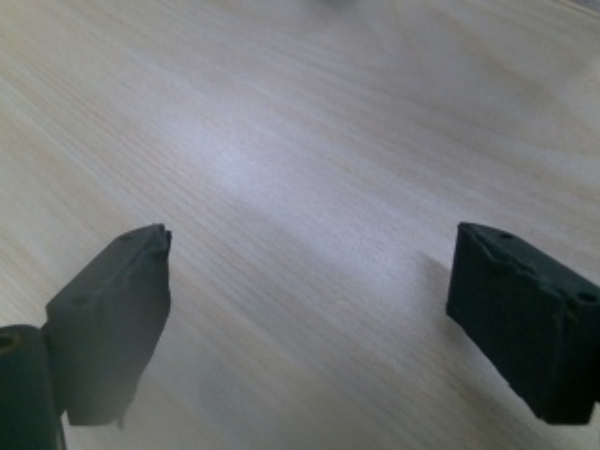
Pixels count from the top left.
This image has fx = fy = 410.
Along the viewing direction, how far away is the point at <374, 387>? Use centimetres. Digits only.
11.4
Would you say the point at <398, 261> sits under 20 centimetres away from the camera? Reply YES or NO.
YES
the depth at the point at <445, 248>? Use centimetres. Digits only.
12.3
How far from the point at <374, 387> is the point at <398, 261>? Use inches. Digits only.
1.4
